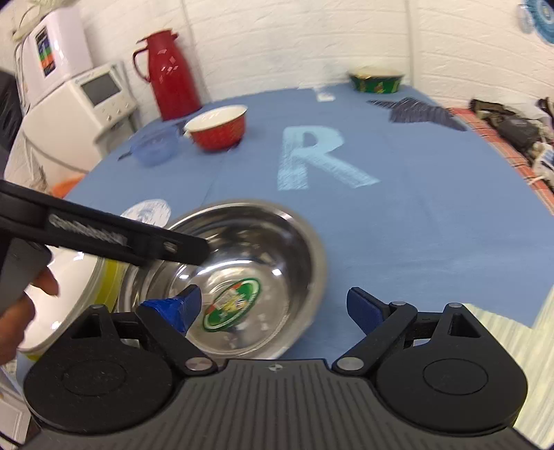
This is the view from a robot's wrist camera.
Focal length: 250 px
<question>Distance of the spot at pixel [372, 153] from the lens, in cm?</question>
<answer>33.2 centimeters</answer>
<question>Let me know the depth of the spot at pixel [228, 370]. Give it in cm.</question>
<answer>5.4 centimeters</answer>
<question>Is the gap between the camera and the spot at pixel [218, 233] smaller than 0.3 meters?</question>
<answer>yes</answer>
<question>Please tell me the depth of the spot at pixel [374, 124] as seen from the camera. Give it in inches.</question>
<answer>16.1 inches</answer>
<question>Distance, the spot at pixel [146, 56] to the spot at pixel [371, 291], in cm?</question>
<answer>93.8 centimeters</answer>
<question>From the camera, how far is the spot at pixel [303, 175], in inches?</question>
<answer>12.4 inches</answer>
